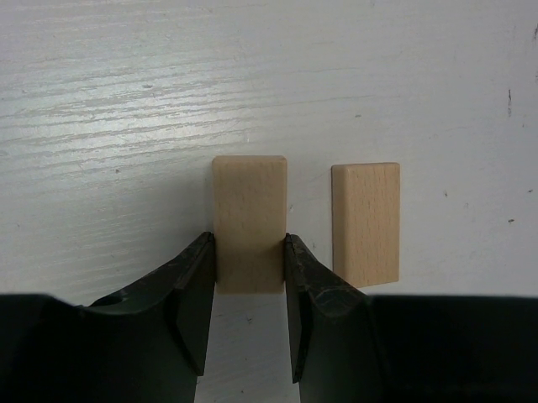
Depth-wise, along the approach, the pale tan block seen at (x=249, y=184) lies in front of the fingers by 7 millimeters.
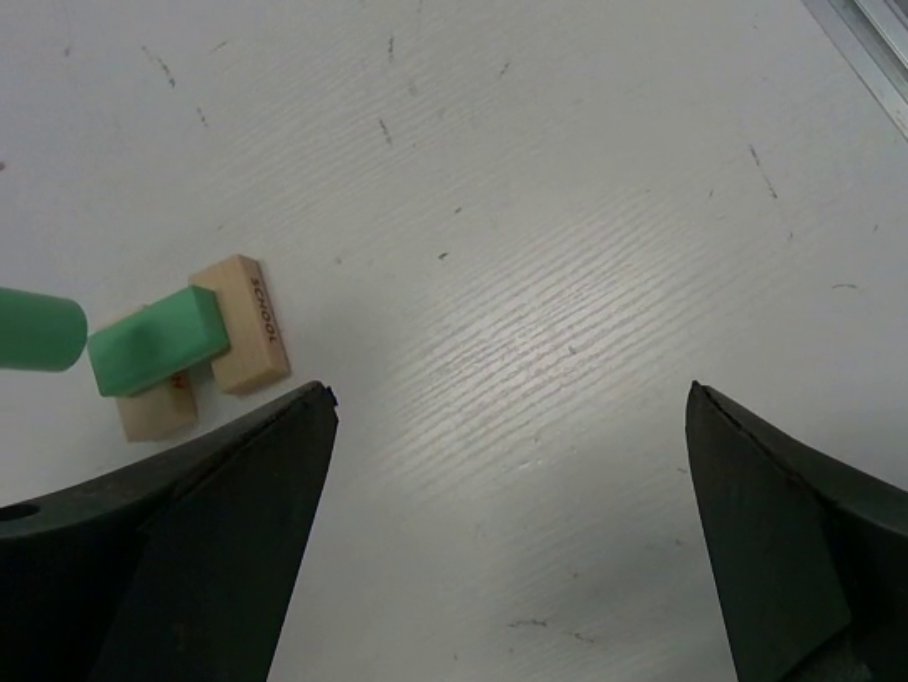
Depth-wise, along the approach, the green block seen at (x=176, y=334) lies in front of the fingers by 97 millimeters.
